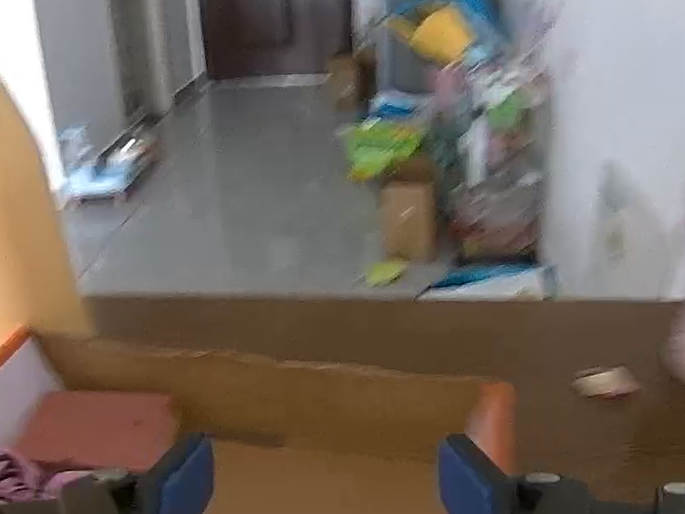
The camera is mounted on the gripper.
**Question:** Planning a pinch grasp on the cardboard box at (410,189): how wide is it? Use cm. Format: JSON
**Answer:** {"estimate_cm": 18.5}

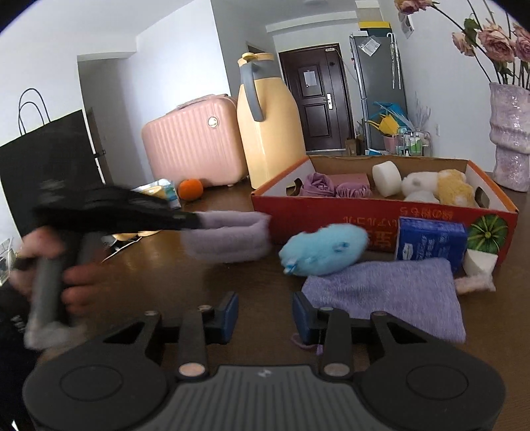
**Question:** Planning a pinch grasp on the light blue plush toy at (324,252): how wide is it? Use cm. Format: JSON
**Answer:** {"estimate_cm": 4.0}

